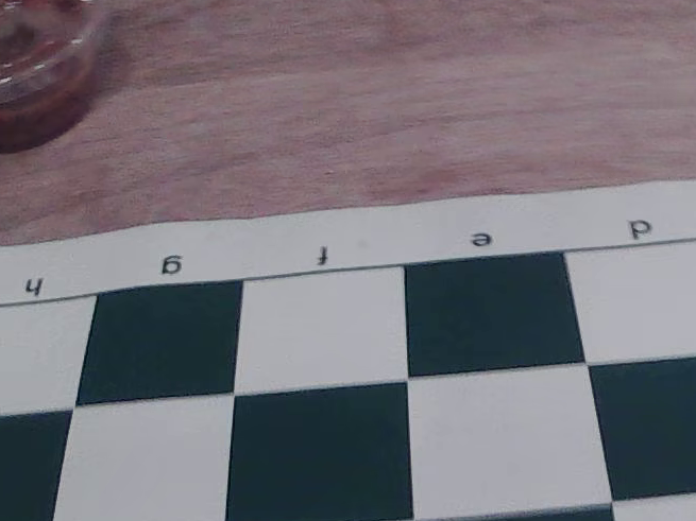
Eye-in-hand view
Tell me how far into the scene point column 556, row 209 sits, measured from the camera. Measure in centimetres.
~30.5 centimetres

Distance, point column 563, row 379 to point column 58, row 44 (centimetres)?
~17.5 centimetres

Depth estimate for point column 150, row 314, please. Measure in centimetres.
~29.5 centimetres

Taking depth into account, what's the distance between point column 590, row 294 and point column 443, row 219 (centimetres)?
~4.4 centimetres

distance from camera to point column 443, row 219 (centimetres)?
~30.8 centimetres

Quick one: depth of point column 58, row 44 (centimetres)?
~34.8 centimetres

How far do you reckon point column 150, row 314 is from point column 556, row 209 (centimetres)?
~9.8 centimetres

